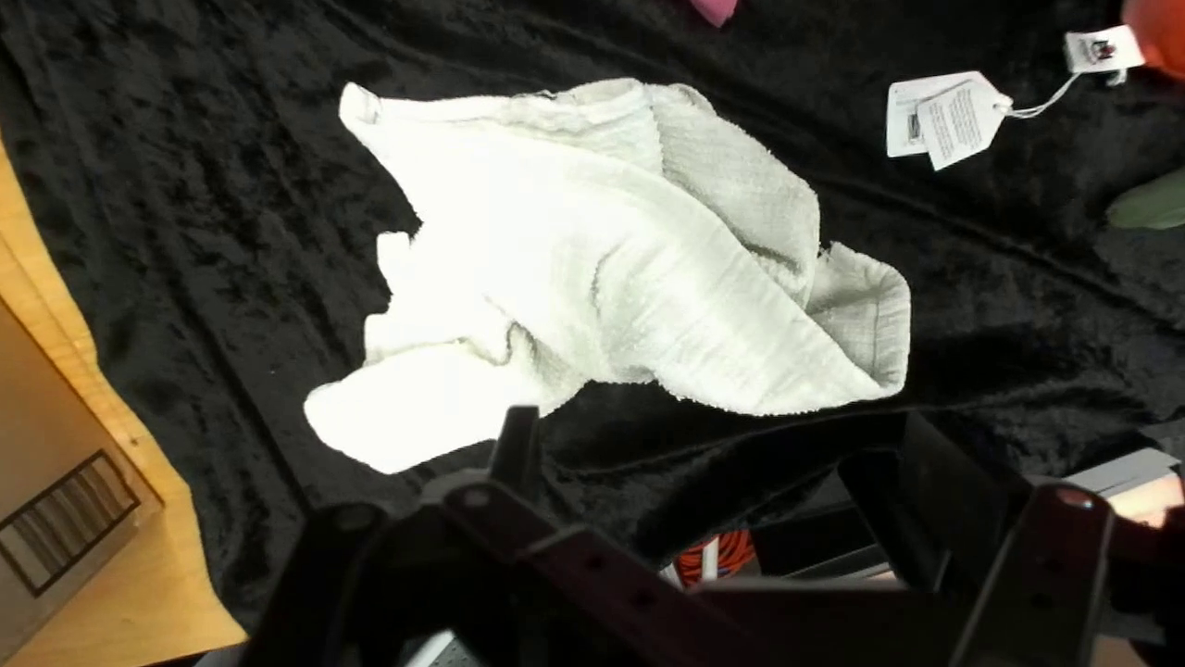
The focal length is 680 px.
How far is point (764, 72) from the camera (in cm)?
30.1
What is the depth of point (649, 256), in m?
0.281
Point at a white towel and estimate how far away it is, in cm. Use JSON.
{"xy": [601, 250], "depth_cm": 28.7}
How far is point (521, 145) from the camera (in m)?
0.282
